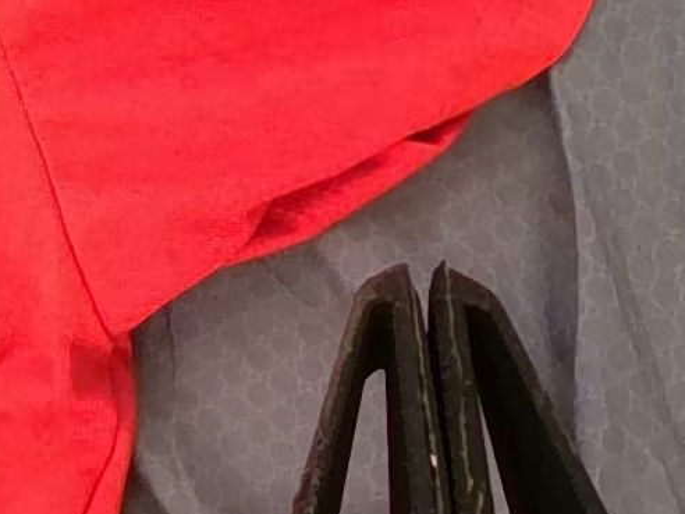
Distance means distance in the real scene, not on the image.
Measured point to point, the spot at (681, 88) and the spot at (184, 426) are 0.147 m apart.
Measured point to point, the spot at (16, 425) and the spot at (635, 397) are 0.145 m apart.
Measured point to point, the spot at (458, 57) and the spot at (73, 422) are 0.120 m apart.
The distance from the camera to the spot at (458, 57) is 0.202 m.
